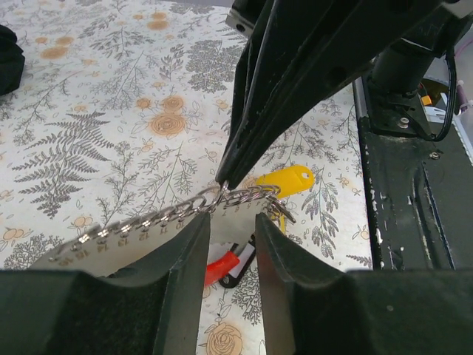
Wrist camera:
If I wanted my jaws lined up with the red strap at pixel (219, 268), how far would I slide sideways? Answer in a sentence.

Laterally, the red strap at pixel (219, 268) lies away from the gripper tips by 1.0 cm to the left.

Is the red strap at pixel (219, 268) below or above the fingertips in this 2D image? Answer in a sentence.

The red strap at pixel (219, 268) appears below the fingertips in the 2D image.

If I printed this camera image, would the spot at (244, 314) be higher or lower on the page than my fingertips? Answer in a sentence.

The spot at (244, 314) is lower in the camera image.

